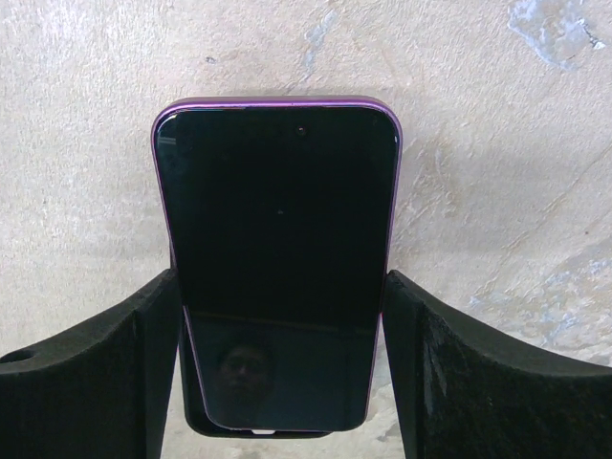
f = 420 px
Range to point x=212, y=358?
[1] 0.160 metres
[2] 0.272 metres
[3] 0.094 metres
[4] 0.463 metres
[1]
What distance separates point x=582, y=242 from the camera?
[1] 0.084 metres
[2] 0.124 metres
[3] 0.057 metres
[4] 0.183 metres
[4]
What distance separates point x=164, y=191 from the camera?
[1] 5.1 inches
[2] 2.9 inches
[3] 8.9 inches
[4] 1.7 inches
[1]
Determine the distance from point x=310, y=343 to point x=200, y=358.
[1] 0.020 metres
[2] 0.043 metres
[2]
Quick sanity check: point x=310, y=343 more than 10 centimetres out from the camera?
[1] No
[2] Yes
[2]
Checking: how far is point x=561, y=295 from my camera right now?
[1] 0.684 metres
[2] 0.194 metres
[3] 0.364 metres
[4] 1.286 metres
[2]
